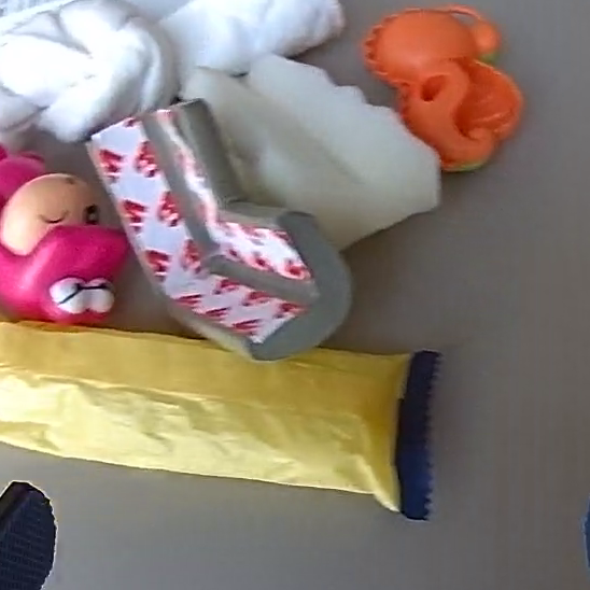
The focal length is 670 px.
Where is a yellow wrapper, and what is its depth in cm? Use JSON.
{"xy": [150, 401], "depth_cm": 15.3}
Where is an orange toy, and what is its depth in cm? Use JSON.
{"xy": [461, 104], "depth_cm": 21.6}
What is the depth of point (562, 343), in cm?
19.2
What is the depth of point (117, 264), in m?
0.177
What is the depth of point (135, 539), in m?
0.155
